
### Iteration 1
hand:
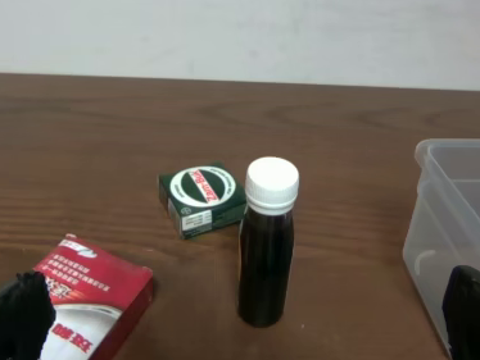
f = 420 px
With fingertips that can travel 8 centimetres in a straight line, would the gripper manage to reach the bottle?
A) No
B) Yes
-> A)
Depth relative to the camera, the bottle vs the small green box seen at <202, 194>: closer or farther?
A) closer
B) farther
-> A)

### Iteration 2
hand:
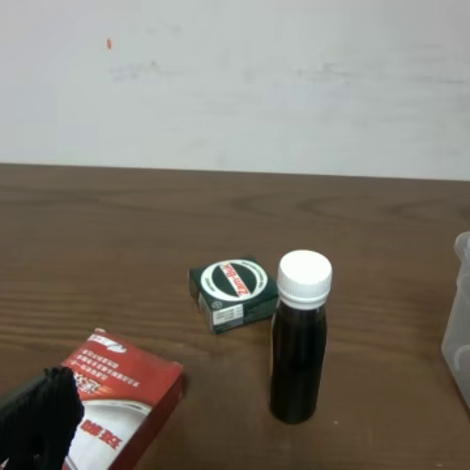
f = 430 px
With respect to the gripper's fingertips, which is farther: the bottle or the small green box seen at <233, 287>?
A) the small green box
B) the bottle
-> A)
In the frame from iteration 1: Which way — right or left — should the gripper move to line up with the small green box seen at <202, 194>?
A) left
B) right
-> A)
